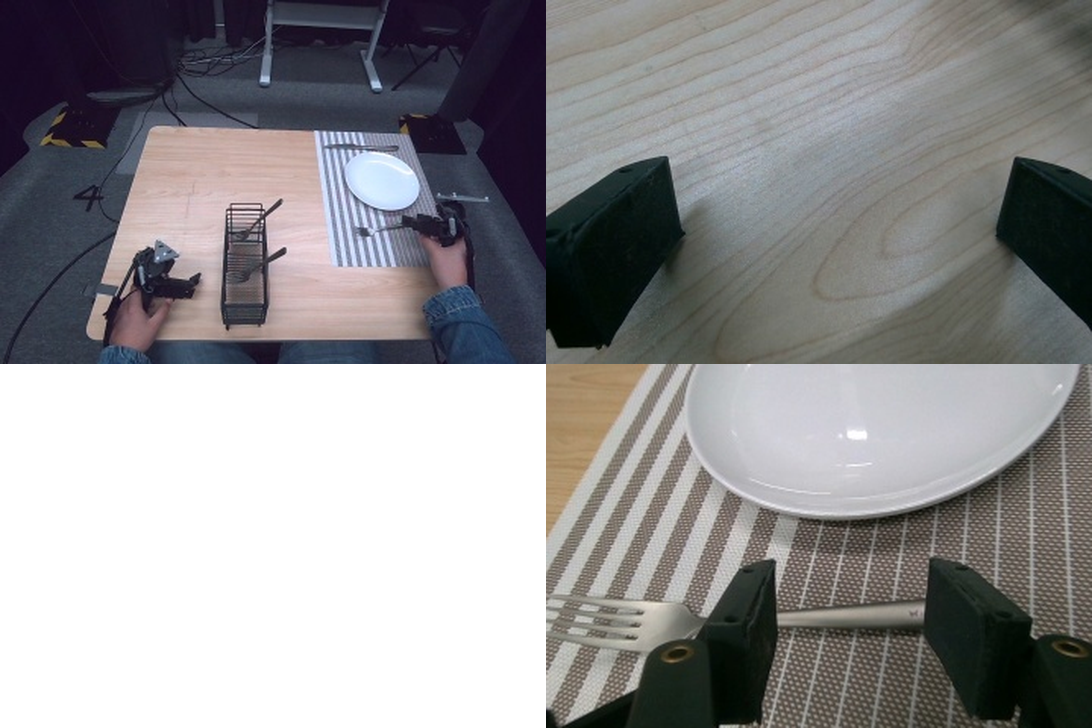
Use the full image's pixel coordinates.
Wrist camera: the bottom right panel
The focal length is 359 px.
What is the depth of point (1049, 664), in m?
0.061
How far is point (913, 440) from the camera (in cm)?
17.7
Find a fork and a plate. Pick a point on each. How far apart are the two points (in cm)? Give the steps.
Fork: pixel (630, 620), depth ≈ 16.4 cm
Plate: pixel (870, 430), depth ≈ 18.6 cm
Offset in the image plane ≈ 14.8 cm
Depth offset = 18.6 - 16.4 = 2.2 cm
Straight-line distance = sqrt(offset in the image plane^2 + depth offset^2) = sqrt(14.8^2 + 2.2^2) = 15.0 cm
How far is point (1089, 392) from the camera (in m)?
0.171
